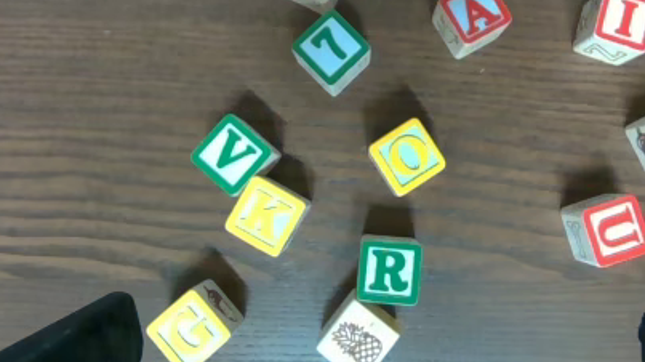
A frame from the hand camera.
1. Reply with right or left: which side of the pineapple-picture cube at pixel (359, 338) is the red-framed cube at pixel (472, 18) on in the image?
right
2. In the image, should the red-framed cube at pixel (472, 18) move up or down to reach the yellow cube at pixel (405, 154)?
down
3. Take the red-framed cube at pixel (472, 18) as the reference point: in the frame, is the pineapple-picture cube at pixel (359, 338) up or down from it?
down
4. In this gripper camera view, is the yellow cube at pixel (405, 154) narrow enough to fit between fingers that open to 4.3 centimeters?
yes
